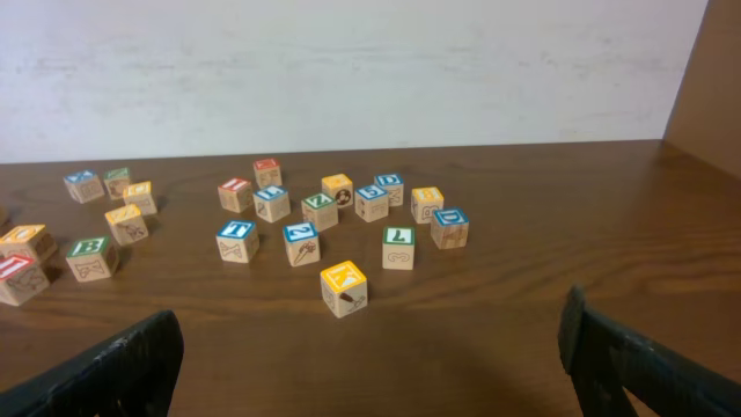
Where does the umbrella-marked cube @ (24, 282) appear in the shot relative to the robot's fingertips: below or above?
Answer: above
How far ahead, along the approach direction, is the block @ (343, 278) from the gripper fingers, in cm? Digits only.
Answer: 18.4
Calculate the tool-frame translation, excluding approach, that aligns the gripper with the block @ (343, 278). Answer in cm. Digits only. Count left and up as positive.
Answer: (2.1, -11.0)
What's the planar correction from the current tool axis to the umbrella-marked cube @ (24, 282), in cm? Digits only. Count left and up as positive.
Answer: (30.5, -12.7)
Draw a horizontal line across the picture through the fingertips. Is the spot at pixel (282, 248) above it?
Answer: yes
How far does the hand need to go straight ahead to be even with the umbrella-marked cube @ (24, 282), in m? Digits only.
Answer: 0.199
